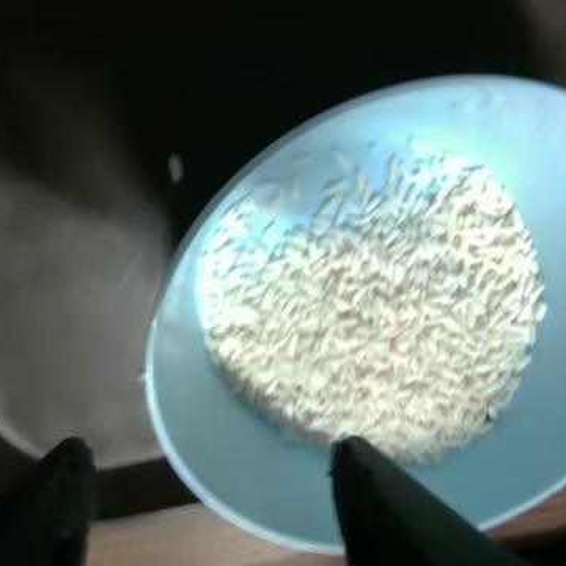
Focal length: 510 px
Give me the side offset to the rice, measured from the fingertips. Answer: 49 mm to the right
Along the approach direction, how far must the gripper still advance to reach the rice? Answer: around 62 mm
